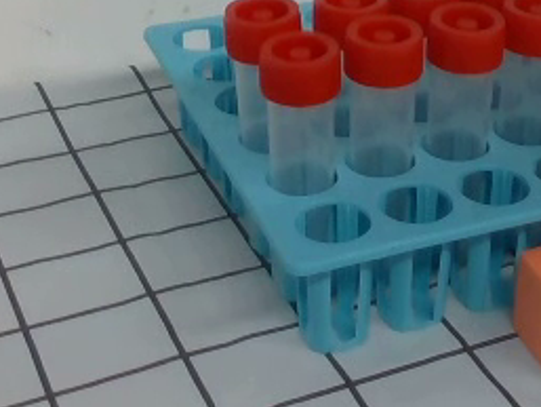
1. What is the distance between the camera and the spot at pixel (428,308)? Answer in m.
approx. 0.468 m
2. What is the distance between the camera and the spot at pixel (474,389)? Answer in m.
approx. 0.441 m
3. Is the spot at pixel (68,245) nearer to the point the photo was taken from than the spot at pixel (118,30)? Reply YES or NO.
YES
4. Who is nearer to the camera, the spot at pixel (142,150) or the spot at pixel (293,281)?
the spot at pixel (293,281)
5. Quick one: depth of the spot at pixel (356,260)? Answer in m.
approx. 0.423 m
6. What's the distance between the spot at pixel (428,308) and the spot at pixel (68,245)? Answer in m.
approx. 0.144 m
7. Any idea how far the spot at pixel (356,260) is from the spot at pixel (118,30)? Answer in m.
approx. 0.255 m
